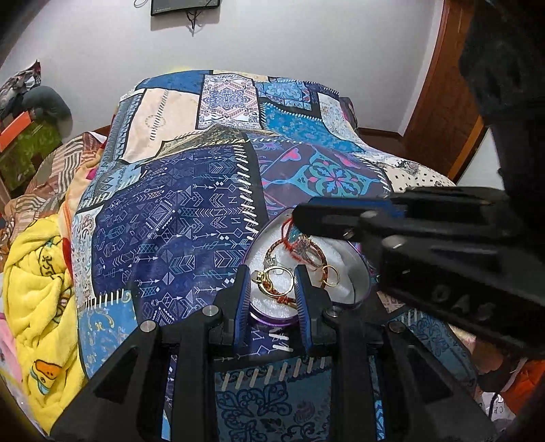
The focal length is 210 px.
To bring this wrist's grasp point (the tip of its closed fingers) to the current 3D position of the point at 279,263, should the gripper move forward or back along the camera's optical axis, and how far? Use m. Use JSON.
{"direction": "forward", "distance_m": 0.025}

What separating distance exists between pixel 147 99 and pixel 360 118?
181.5 centimetres

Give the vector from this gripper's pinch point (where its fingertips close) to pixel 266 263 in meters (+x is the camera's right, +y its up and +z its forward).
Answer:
(-0.005, 0.002, 0.021)

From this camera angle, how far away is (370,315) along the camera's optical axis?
161mm

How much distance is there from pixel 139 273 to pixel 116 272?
3.4cm

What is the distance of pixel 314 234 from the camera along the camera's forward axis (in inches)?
4.43

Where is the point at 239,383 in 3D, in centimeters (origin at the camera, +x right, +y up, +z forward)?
(-2.3, -11.2, 10.9)

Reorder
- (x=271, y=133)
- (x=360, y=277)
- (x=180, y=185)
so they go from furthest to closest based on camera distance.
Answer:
(x=271, y=133)
(x=180, y=185)
(x=360, y=277)

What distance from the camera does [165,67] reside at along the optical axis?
3.013ft

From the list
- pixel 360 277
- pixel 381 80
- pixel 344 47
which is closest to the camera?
pixel 360 277

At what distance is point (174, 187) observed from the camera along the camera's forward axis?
7.98 inches

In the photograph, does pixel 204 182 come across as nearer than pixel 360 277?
No

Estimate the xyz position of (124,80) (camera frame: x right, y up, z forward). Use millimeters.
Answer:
(-951, 888, 849)

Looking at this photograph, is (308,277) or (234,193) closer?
(308,277)

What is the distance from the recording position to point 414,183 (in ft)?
1.01

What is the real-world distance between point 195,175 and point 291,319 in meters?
0.17

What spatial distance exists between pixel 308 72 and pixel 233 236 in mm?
1530

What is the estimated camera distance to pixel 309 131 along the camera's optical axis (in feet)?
1.85

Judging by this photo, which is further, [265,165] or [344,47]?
[344,47]

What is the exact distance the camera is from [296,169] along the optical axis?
25.0 cm

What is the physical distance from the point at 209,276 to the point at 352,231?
0.12 meters

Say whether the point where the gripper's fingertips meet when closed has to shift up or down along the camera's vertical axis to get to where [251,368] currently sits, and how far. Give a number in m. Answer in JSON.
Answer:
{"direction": "down", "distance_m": 0.068}

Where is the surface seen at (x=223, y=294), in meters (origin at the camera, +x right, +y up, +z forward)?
(-0.023, -0.035, 0.092)

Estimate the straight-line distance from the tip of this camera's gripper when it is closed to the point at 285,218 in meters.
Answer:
0.06

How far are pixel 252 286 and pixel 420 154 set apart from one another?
2.25 metres

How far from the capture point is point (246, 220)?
204mm

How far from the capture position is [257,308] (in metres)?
0.13
